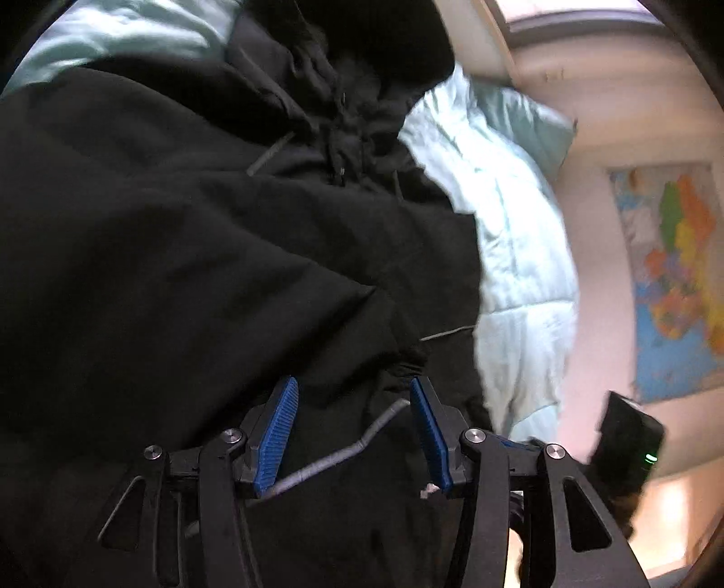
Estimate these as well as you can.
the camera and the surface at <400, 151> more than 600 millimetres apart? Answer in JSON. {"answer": false}
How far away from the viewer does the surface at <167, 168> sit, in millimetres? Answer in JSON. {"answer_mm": 105}
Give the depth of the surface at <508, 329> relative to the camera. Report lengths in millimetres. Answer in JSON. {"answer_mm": 545}
